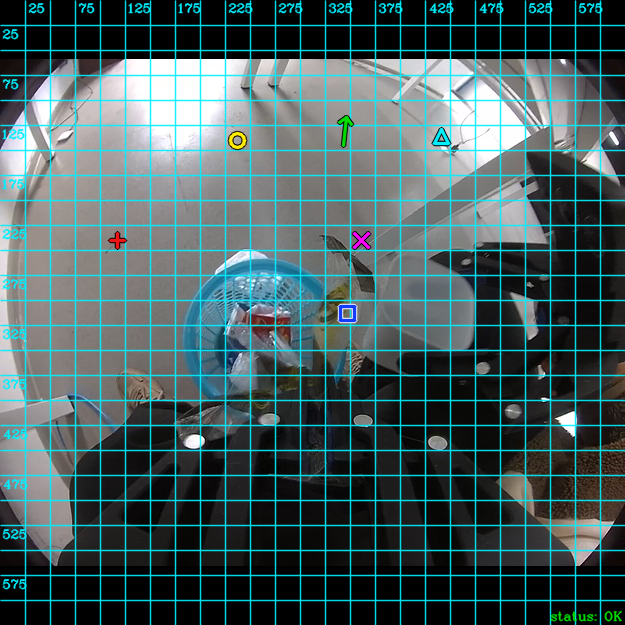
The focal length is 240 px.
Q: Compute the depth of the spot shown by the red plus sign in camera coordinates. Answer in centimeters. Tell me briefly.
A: That's 43.5 cm.
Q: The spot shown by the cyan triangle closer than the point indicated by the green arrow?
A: No.
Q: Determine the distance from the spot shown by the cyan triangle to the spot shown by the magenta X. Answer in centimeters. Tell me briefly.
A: It's about 136.2 cm.
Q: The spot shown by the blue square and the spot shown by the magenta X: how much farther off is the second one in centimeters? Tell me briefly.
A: 56.1 cm, approximately.
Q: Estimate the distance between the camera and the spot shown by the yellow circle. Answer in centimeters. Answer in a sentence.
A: The spot shown by the yellow circle sits about 57.8 cm away.
